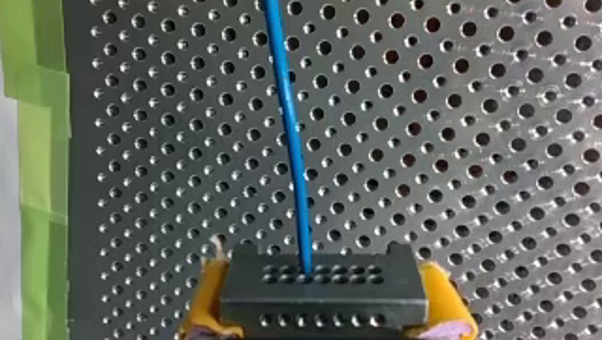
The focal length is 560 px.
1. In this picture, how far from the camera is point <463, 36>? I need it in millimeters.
The depth is 320 mm.
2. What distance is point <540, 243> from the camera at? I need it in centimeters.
34.4 cm.
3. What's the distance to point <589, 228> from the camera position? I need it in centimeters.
33.4 cm, roughly.
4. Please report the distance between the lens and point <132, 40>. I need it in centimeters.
I'd say 37.1 cm.
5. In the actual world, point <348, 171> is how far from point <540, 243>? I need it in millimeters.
approx 126 mm
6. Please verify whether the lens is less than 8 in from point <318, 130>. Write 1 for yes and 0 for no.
0
